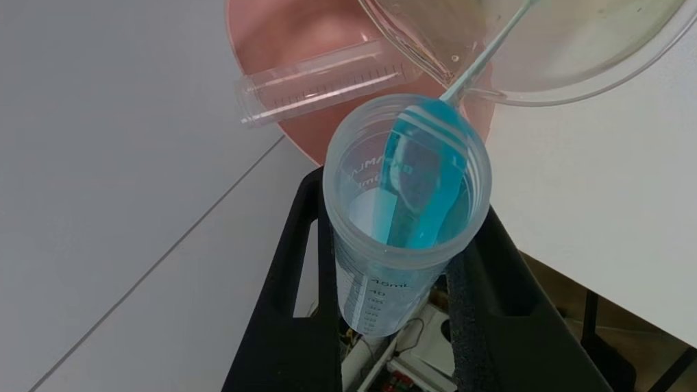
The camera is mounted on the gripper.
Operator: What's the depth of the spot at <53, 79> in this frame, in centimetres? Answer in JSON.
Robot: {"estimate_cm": 24.1}
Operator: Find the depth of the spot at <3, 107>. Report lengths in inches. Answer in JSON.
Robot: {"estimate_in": 9.0}
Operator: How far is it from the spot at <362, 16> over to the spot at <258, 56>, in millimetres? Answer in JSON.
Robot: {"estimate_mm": 66}
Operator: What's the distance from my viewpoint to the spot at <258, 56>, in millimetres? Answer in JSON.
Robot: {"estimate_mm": 256}
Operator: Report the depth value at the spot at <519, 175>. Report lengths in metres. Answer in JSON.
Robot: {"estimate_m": 0.301}
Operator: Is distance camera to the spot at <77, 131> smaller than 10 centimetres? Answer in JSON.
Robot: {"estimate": false}
